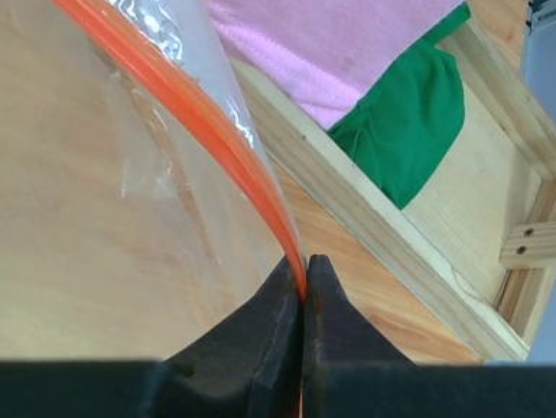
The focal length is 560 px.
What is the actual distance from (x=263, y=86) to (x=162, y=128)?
2.93 inches

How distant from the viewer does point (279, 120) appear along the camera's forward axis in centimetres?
39.6

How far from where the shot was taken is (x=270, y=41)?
20.7cm

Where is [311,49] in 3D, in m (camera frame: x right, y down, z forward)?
(0.012, -0.058, 0.205)

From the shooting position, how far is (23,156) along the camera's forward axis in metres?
0.351

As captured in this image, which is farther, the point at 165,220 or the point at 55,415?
the point at 165,220

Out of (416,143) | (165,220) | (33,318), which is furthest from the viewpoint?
(416,143)

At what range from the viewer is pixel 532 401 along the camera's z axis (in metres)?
0.031

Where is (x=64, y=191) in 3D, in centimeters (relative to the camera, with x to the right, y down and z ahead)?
(-13.1, -1.1, 36.0)

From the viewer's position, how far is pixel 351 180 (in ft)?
1.349

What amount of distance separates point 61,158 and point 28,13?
9.3 cm

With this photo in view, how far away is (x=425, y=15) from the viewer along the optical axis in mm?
175

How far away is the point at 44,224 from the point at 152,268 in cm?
7.2

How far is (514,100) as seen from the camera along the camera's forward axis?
55.5 cm

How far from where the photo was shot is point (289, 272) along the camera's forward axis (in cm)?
12.7

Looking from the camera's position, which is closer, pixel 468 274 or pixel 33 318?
pixel 33 318

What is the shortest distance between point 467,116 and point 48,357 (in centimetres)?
43.4
